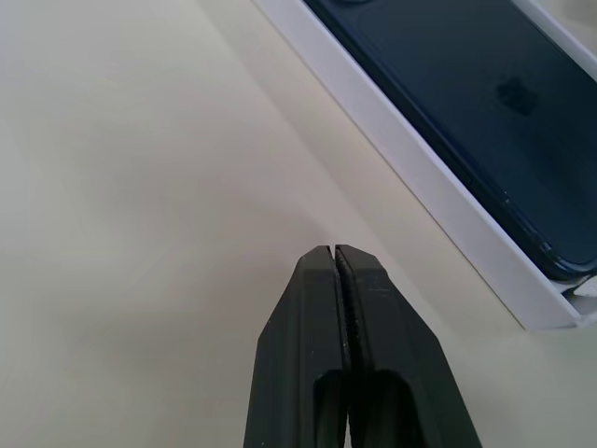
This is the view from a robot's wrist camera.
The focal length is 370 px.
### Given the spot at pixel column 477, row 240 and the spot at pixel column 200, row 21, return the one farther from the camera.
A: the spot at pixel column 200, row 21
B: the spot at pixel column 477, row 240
A

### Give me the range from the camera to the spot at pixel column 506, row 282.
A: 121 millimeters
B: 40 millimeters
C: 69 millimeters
A

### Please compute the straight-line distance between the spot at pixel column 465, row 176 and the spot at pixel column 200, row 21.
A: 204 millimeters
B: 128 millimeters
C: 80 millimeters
B

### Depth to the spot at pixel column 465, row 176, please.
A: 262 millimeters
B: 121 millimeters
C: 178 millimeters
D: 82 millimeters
B

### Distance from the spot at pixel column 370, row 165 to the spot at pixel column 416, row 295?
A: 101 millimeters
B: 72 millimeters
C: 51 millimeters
C

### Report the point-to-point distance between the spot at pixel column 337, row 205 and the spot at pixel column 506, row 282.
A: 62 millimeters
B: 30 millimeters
A

